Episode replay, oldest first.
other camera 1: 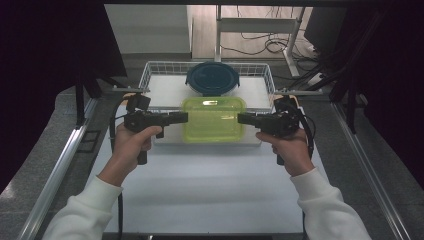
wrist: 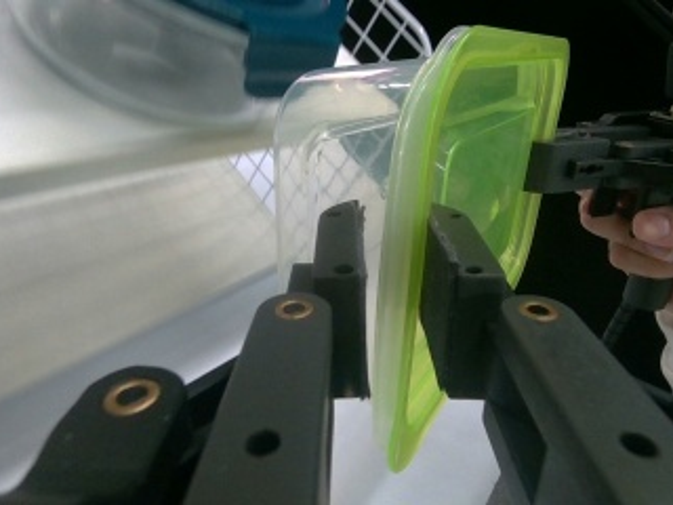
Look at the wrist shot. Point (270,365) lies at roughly 6.3 centimeters from the camera.
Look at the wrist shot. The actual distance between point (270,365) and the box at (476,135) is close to 14.4 centimeters.
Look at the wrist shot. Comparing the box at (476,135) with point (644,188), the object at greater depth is point (644,188).
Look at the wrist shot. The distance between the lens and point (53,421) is 29.7 centimeters.
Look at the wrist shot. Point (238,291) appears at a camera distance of 42.7 centimeters.
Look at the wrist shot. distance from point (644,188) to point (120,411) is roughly 23.6 centimeters
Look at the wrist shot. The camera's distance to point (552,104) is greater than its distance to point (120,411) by 13.7 centimeters.
